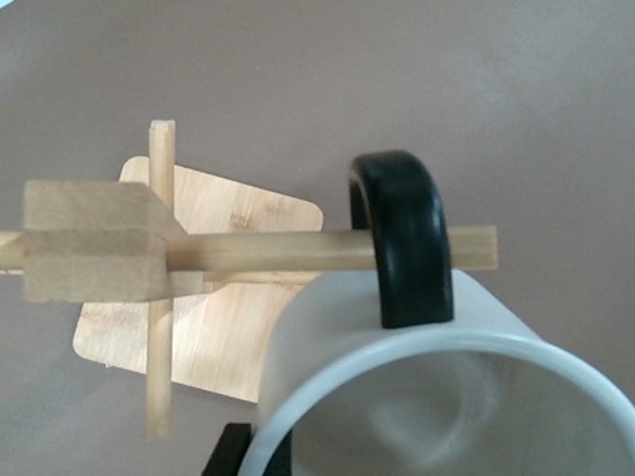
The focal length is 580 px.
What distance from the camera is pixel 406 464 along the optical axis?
0.20 m

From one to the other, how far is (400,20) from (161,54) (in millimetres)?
200

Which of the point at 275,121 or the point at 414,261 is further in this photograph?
the point at 275,121

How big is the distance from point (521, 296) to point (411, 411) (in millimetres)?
305

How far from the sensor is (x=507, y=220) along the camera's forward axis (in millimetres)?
485

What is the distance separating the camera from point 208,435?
43.9 cm

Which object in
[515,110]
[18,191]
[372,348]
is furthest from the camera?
[515,110]

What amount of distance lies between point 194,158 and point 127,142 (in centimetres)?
5.4

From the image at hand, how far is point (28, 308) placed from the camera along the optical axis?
1.415 feet

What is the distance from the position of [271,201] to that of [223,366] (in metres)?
0.13

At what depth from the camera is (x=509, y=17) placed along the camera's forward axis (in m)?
0.50

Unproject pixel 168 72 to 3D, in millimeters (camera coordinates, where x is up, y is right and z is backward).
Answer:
(133, -120, -462)

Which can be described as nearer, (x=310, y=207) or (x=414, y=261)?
(x=414, y=261)

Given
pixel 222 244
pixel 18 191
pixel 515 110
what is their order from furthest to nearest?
pixel 515 110 → pixel 18 191 → pixel 222 244

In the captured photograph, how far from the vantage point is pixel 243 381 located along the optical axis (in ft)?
1.43

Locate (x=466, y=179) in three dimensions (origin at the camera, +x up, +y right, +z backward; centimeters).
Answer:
(4.8, 12.2, -48.4)

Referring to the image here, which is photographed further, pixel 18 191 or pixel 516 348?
pixel 18 191

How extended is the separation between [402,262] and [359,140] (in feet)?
1.20

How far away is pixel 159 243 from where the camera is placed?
0.13m

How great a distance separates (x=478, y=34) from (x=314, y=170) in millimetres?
182

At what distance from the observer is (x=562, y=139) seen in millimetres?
498

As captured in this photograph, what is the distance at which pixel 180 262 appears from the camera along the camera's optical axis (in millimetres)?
141

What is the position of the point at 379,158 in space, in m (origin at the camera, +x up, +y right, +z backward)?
(0.018, 0.014, -0.132)
